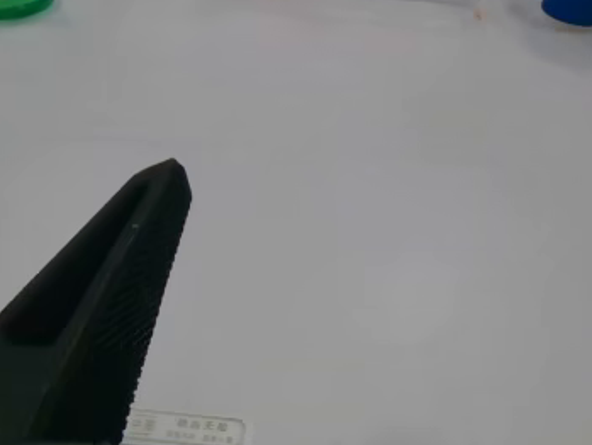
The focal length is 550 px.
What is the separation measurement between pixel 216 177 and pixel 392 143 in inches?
4.47

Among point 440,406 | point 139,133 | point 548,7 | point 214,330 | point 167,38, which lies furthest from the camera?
point 548,7

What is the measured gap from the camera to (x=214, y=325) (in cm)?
25.6

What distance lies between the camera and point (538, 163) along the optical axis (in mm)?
338

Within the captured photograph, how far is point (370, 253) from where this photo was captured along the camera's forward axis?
0.936ft

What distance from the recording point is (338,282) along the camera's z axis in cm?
27.2

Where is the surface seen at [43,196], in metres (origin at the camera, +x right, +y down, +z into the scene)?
(-0.134, -0.014, 0.311)

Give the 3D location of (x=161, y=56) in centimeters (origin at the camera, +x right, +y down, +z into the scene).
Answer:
(-9.8, -12.3, 41.7)

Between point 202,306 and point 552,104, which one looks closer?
point 202,306

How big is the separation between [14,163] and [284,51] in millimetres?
204

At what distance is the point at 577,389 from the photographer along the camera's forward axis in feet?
0.761

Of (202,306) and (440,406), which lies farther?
(202,306)

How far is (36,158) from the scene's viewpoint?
332mm

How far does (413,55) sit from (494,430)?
30.2 cm

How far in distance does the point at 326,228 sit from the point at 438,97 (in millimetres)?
157

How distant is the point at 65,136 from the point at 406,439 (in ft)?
0.858

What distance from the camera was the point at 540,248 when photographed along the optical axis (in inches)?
11.35

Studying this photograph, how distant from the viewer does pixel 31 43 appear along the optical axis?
0.424 metres

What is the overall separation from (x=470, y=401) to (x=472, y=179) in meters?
0.146

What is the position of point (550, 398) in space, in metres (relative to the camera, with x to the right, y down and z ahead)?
(0.110, 0.076, 0.230)

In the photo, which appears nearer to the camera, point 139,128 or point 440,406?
point 440,406

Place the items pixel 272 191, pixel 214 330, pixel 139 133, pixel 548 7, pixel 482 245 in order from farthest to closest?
pixel 548 7, pixel 139 133, pixel 272 191, pixel 482 245, pixel 214 330

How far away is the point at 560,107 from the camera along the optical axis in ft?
1.262
